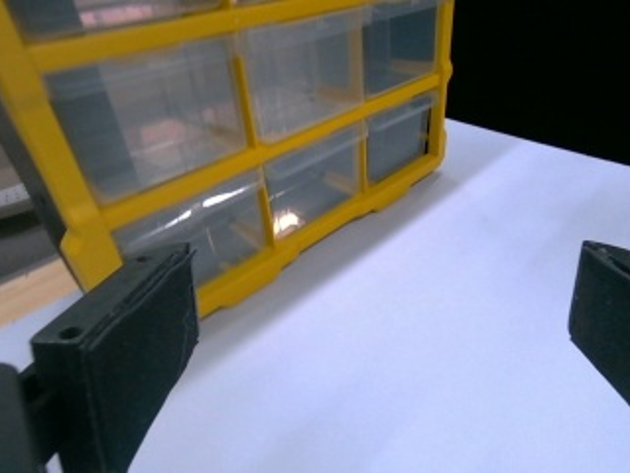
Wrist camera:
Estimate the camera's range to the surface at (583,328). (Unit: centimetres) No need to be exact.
9 cm.
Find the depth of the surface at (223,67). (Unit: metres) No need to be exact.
0.29 m.
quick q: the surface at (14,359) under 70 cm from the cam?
Yep.
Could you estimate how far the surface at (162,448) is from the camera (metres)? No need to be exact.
0.27 m.
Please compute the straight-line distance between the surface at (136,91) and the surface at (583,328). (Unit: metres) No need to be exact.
0.26 m.
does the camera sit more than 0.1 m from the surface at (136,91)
Yep.
